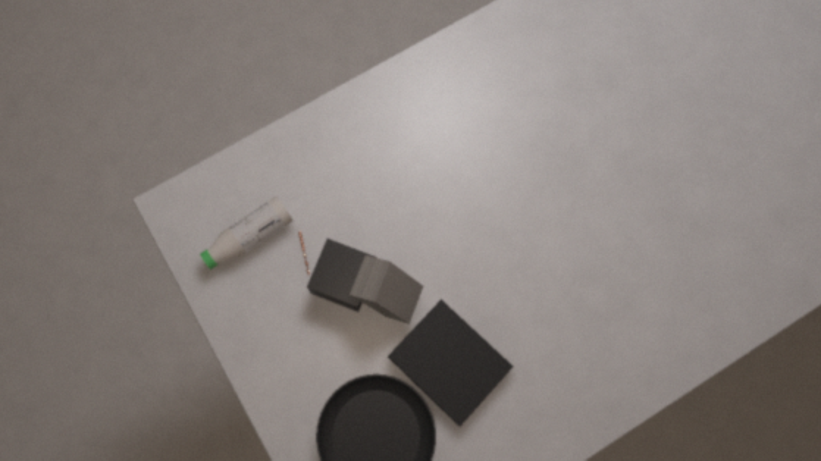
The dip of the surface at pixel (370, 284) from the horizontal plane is 32°.
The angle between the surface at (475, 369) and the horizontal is 0°.
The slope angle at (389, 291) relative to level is 57°.
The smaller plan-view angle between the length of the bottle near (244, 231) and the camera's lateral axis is 36°.
